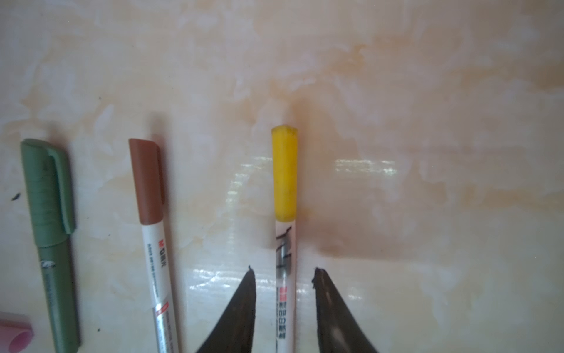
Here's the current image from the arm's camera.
**Question:** Suppose the image were accidentally flipped top-to-bottom. On which side of centre would the red cap located at column 143, row 150 then be, left or right?
**Answer:** left

**Question:** From this camera angle, which side of the yellow cap located at column 283, row 163 should you search to find the red cap located at column 143, row 150: right or left?
**Answer:** left

